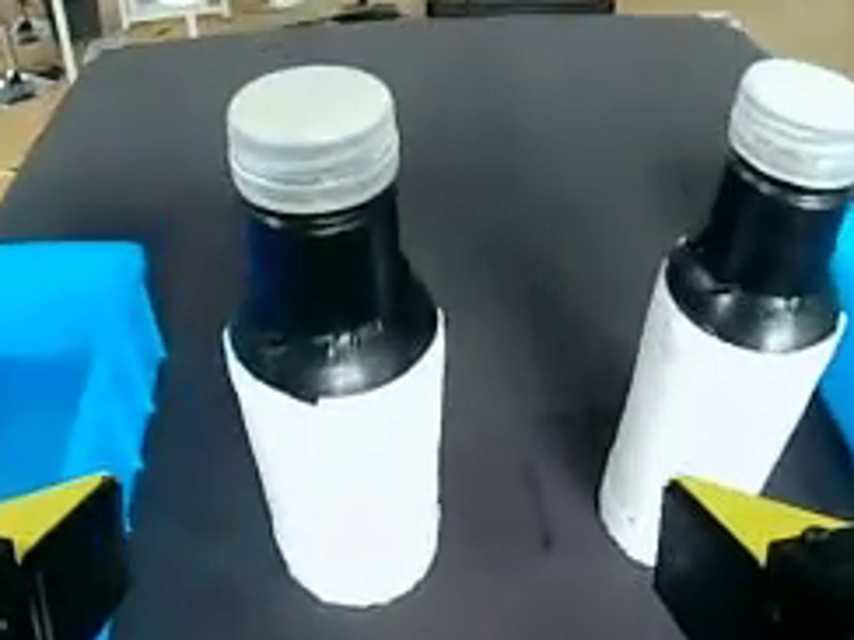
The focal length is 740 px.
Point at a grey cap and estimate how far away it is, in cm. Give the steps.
Location: (313, 148)
Edge pixels: (229, 141), (397, 141)
Size in pixels = 397 - 229 = 168 px
Real size ~ 3.8 cm
Depth = focal length * real size / size in pixels = 740 * 3.8 / 168 = 16.7 cm
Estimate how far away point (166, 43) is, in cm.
69.3
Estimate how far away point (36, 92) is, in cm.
230.7
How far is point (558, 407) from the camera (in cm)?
34.3
